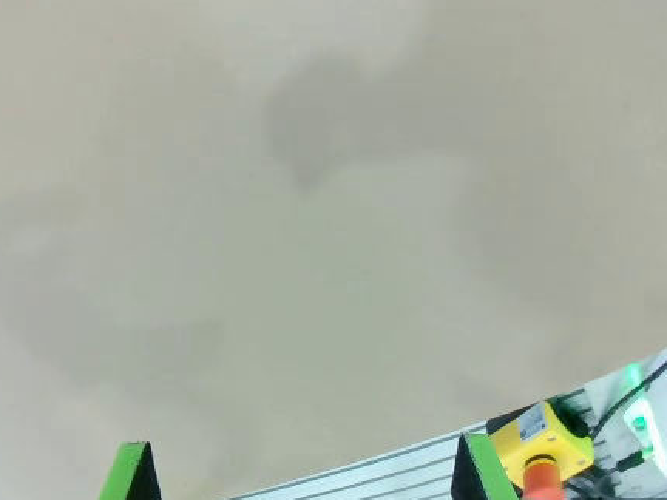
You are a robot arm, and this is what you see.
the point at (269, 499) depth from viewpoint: 0.65 m
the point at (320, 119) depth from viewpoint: 0.25 m
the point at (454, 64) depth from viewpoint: 0.23 m
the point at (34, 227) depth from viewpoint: 0.29 m
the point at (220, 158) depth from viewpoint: 0.26 m
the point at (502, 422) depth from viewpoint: 0.52 m
